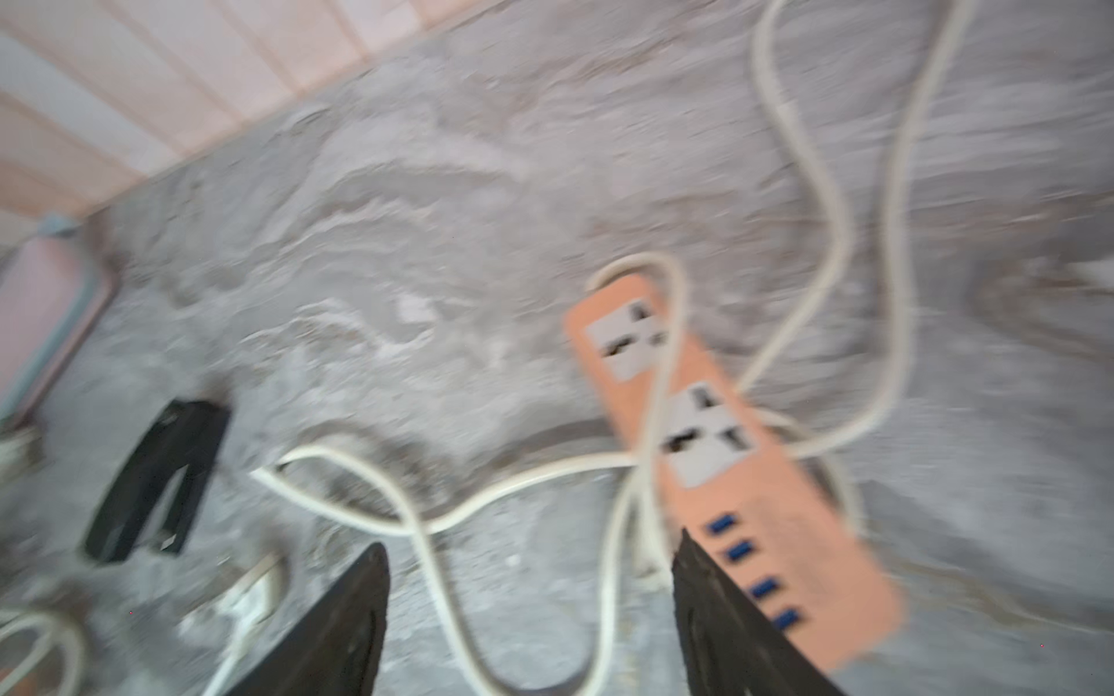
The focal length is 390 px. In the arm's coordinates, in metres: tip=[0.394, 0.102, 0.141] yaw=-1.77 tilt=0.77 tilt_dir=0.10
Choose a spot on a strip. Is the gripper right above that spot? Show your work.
Strip: pixel (741, 482)
Going straight down, the gripper lands at: (602, 506)
Gap right in the image ≈ 0.061 m
Gap up in the image ≈ 0.015 m
Image right, in the arm's axes = (cos(yaw), sin(yaw)) = (cos(-1.77), sin(-1.77)) = (-0.198, -0.980)
Image up, in the arm's axes = (-sin(yaw), cos(yaw)) = (0.980, -0.198)
Move = gap right · image right + gap up · image up = 0.061 · (-0.198, -0.980) + 0.015 · (0.980, -0.198) = (0.003, -0.063) m
New position = tip + move = (0.394, 0.102) + (0.003, -0.063) = (0.397, 0.039) m
Length of the move = √(0.003² + (-0.063)²) = 0.063 m
Lined up (within 0.02 m)? 0.063 ≥ 0.02, so no
